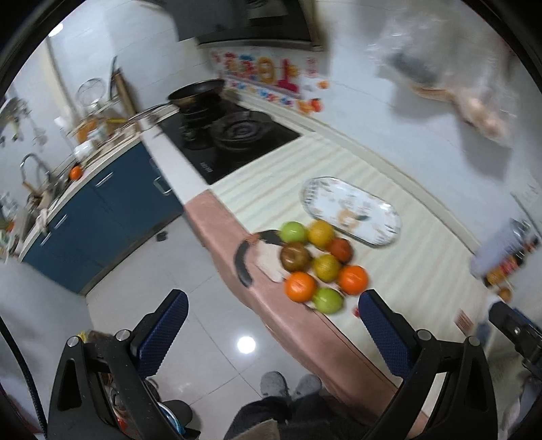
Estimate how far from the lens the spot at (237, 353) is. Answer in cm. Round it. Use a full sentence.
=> Measured from the camera, the spot at (237, 353) is 101 cm away.
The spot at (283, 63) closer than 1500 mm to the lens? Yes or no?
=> yes
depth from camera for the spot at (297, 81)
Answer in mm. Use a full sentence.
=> From the lens, the spot at (297, 81) is about 612 mm away.
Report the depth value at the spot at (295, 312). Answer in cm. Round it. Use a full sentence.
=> The spot at (295, 312) has a depth from the camera of 40 cm.
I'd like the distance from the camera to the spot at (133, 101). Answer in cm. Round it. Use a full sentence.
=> From where the picture was taken, the spot at (133, 101) is about 79 cm away.
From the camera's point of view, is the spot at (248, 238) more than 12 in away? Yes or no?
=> yes
